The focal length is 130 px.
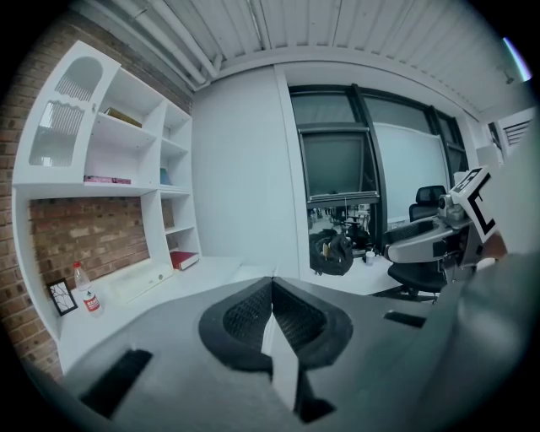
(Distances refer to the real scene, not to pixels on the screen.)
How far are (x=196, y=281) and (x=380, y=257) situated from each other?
5.765ft

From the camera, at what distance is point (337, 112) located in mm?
1275

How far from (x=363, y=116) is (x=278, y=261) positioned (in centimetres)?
195.9

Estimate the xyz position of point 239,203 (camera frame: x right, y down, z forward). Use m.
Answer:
(-0.278, -0.105, 1.144)

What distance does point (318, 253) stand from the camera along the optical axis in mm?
1145

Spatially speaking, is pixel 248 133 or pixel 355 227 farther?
pixel 355 227

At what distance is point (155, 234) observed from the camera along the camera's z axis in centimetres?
61.4

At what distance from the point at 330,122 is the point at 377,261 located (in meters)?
1.623

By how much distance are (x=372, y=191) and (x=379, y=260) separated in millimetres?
790

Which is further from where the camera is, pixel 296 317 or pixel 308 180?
pixel 308 180

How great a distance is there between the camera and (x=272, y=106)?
1016 millimetres

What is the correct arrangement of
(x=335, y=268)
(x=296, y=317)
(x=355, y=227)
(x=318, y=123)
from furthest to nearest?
(x=355, y=227), (x=318, y=123), (x=335, y=268), (x=296, y=317)

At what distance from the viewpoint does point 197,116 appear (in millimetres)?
1144

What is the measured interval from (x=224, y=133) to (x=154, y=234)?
3.551 ft

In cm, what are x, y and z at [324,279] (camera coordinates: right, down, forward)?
(50.7, 59.8, 105.3)

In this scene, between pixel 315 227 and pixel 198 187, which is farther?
pixel 315 227

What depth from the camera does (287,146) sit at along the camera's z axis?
103.2cm

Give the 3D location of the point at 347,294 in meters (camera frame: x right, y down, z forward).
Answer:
(0.048, 0.050, 0.064)

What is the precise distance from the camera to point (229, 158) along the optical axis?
1121mm

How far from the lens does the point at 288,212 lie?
42.57 inches

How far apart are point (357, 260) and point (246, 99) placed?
2.111m

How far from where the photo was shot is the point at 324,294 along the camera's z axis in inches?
2.72

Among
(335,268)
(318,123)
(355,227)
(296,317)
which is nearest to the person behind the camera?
(296,317)
